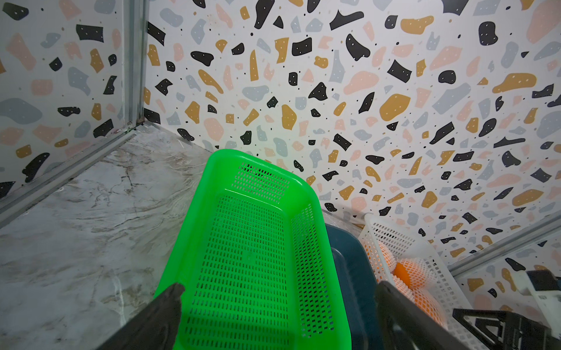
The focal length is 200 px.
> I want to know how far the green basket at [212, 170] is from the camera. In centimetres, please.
In camera coordinates, the green basket at [212, 170] has a depth of 37.5 cm.
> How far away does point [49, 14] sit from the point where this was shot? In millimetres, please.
In camera coordinates, point [49, 14] has a depth of 291 mm.
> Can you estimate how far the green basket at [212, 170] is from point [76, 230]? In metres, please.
The segment joining point [76, 230] and the green basket at [212, 170] has a length of 0.215 m.
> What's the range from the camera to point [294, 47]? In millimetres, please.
Along the camera's viewing axis, point [294, 47] is 408 mm out.
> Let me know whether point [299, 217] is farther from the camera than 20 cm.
yes
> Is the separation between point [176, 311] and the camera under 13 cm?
yes
